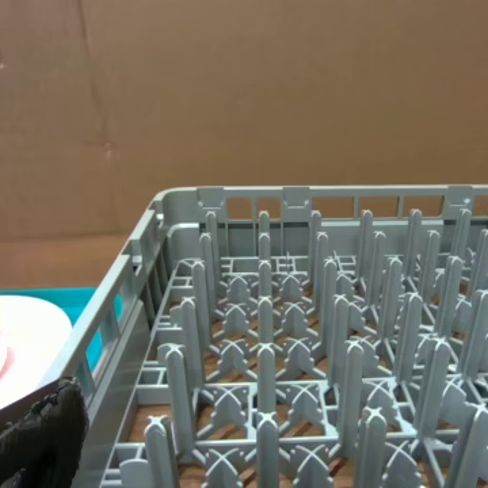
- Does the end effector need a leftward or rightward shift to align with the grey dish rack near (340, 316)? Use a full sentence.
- The side of the gripper that the grey dish rack near (340, 316) is on is the right.
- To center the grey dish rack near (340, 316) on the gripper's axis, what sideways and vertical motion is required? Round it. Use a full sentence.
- The alignment correction needed for the grey dish rack near (340, 316) in gripper coordinates is 0.03 meters right and 0.10 meters down.
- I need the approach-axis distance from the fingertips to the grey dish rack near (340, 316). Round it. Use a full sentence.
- Along the gripper's pointing direction, the grey dish rack near (340, 316) lies ahead of the fingertips by 0.18 meters.
